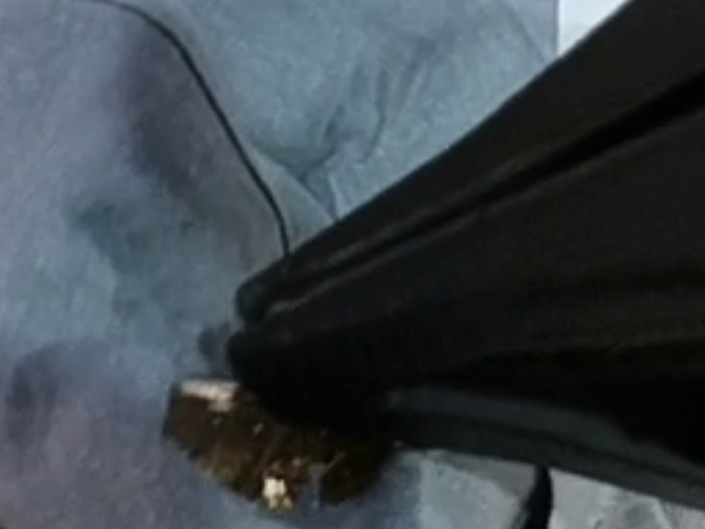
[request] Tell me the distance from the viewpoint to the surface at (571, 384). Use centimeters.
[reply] About 9.6 cm from the camera.
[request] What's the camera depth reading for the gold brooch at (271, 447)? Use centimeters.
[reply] 9.9 cm.
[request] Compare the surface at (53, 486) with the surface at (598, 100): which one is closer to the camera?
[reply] The nearer one is the surface at (598, 100).
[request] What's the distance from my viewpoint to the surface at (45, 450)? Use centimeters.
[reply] 10.3 cm.
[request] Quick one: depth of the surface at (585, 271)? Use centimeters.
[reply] Approximately 7.4 cm.
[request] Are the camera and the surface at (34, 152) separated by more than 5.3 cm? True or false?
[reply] true
